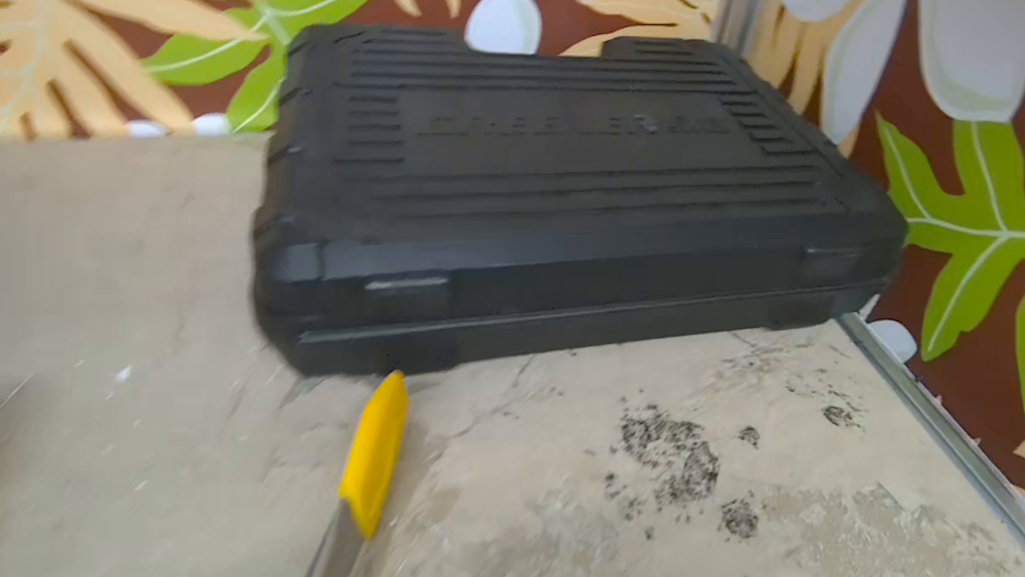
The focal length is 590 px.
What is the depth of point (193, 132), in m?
0.478
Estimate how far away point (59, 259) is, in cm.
33.4
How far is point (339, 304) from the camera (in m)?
0.261
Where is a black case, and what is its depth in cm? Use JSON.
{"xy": [502, 205], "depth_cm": 29.8}
